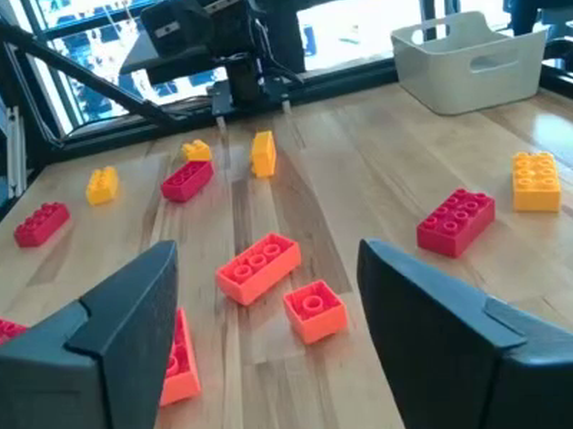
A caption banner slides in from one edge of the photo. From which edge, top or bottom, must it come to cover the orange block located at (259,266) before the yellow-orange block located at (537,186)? bottom
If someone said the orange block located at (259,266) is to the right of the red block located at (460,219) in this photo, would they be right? no
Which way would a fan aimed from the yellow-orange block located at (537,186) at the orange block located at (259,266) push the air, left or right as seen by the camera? left
